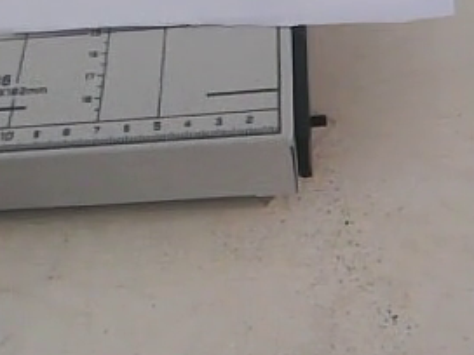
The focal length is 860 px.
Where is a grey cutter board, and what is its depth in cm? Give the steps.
Position in the image: (89, 117)
Endpoints: (33, 34), (39, 208)
Apparent size = sqrt((39 - 33)^2 + (208 - 34)^2) = 174 px
Physical size: about 6.3 cm
Depth = focal length * physical size / apparent size = 860 * 6.3 / 174 = 31.1 cm
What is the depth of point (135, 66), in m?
0.294
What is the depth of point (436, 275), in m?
0.278
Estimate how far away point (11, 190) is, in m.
0.296
